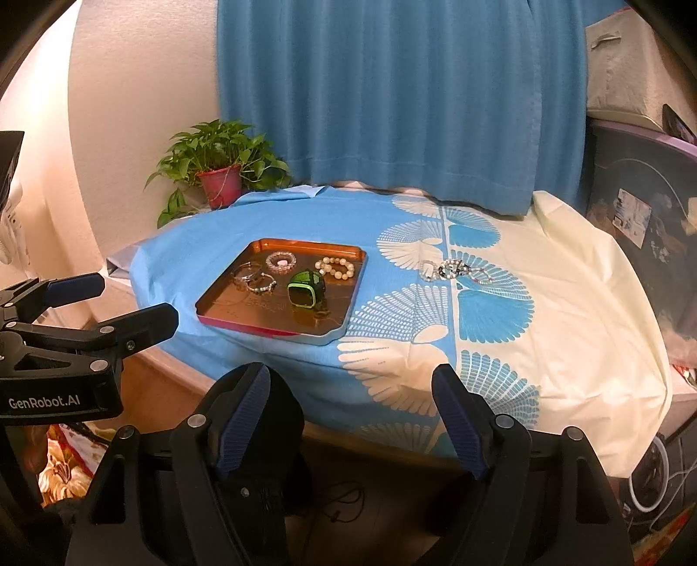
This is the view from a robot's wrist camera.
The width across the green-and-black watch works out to 55 millimetres.
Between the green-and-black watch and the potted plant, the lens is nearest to the green-and-black watch.
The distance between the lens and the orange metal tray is 410 millimetres.
